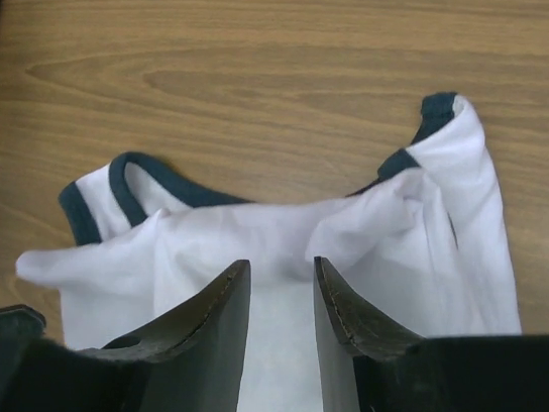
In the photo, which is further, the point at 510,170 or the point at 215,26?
the point at 215,26

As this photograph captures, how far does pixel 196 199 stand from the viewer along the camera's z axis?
0.799ft

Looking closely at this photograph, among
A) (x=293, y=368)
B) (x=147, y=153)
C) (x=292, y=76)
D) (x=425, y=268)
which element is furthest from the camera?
(x=147, y=153)

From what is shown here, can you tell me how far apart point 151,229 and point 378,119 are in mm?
130

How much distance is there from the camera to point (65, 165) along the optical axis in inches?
11.86

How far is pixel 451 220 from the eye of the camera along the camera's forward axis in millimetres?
174

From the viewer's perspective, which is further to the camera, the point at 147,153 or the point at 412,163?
the point at 147,153

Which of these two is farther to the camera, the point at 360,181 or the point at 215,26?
the point at 215,26

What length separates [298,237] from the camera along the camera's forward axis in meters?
0.179

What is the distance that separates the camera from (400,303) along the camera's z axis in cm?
16.8

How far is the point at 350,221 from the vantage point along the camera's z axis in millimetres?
167

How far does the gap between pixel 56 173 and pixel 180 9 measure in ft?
0.496

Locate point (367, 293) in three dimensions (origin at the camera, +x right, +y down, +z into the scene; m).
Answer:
(0.041, 0.038, 0.172)

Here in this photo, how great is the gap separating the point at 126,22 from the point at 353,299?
264 mm

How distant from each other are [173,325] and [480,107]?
16.8 cm

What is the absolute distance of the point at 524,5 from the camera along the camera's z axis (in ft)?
0.577

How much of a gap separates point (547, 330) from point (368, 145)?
118mm

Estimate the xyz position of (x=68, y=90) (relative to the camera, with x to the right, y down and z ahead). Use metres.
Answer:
(-0.152, -0.085, 0.303)

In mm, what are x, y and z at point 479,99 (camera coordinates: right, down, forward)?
(96, -50, 182)

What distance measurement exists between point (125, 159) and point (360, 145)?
145 mm

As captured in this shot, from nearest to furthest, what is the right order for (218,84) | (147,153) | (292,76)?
(292,76) < (218,84) < (147,153)

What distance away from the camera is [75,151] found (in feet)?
0.974

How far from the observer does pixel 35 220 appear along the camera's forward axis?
313 millimetres
